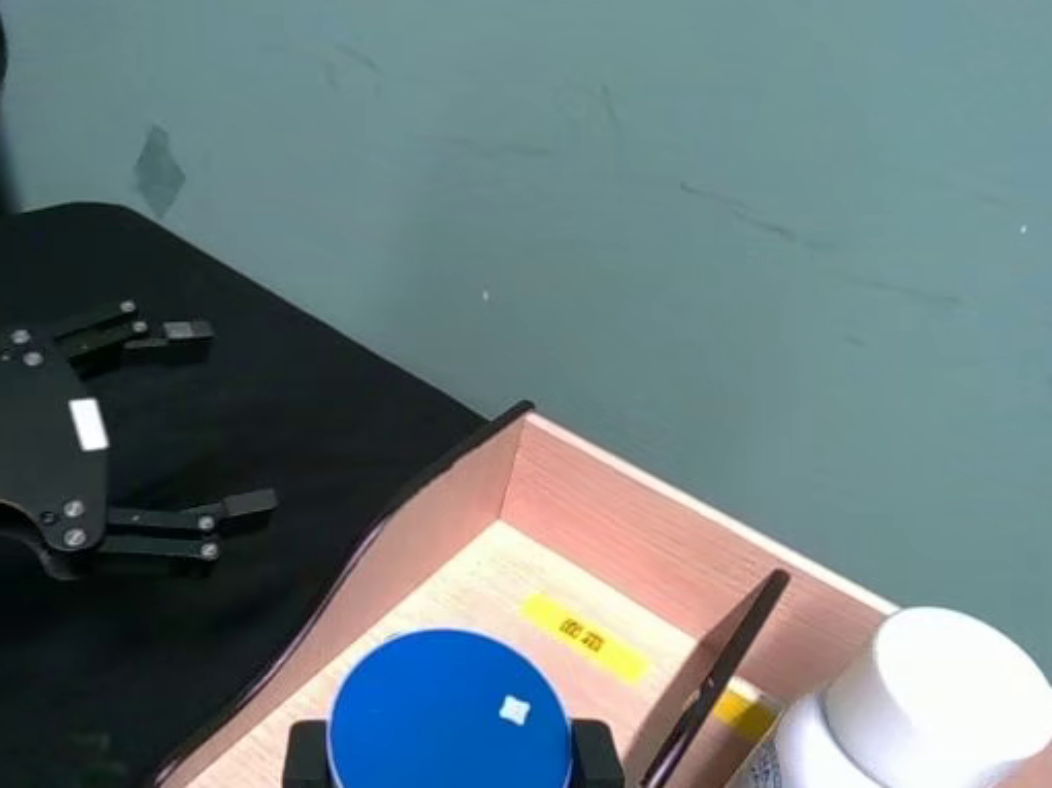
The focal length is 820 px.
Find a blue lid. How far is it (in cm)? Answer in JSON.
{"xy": [450, 758], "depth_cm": 15.6}
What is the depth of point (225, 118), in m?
0.590
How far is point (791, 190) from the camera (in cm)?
36.6
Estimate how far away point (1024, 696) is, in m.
0.160
